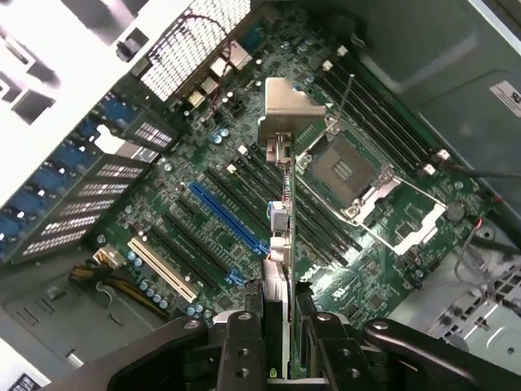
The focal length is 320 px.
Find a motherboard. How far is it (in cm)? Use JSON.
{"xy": [189, 230], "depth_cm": 32.6}
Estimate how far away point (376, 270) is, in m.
0.33
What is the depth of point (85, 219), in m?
0.29
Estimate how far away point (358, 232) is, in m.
0.33
